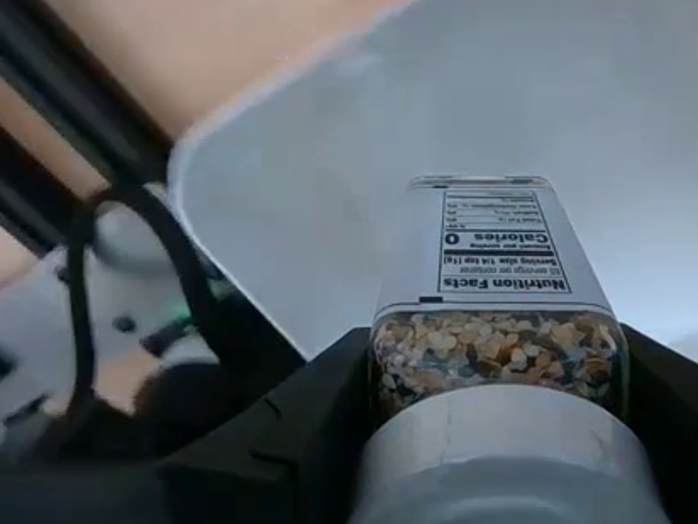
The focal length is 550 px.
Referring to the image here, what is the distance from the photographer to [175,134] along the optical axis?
220 millimetres

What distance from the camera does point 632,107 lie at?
0.589ft

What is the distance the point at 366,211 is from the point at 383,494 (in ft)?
0.535

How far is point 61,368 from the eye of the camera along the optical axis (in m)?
0.272

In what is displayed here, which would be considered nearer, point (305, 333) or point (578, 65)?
point (578, 65)

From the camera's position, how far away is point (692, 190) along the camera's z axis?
0.192 metres

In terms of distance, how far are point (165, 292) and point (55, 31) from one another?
0.331 feet

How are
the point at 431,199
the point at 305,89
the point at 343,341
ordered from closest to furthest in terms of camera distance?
1. the point at 343,341
2. the point at 431,199
3. the point at 305,89

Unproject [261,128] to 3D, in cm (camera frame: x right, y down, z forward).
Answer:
(-3.1, -4.9, 20.8)

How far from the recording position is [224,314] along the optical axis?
22.1cm

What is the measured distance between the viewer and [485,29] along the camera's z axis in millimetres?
174

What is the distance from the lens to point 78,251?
0.234 meters

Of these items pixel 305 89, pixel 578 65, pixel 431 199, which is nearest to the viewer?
pixel 431 199

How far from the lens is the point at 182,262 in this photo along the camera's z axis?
23.0cm

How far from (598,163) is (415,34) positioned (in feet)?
0.267

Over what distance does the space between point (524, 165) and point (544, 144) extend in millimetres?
11

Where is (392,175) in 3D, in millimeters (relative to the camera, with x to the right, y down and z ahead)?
(17, -33, 209)

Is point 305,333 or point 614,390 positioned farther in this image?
point 305,333

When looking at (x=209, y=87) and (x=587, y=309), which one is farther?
(x=209, y=87)

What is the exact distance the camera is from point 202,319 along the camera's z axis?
0.219 meters

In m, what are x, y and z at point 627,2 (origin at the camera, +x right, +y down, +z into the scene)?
(0.088, -0.082, 0.162)

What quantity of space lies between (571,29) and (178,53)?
0.442ft

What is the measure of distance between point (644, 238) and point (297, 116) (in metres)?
0.144
